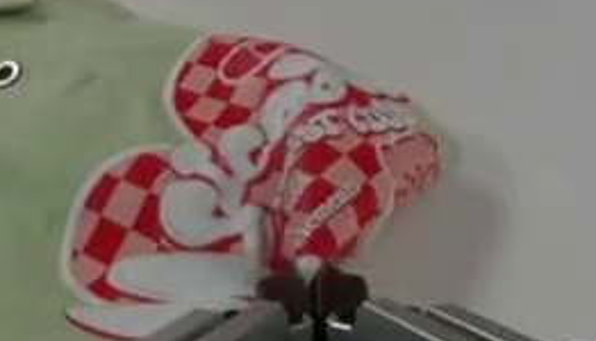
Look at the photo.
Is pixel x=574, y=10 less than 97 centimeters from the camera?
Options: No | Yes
Yes
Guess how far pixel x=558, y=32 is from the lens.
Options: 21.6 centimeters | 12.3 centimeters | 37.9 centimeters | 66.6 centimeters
37.9 centimeters
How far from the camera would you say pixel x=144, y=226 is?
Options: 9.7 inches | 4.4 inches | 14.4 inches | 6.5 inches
9.7 inches
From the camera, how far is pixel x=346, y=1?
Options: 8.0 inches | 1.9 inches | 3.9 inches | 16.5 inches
16.5 inches
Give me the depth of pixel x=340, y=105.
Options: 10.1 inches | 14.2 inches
10.1 inches
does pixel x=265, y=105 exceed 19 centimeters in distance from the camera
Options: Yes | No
Yes
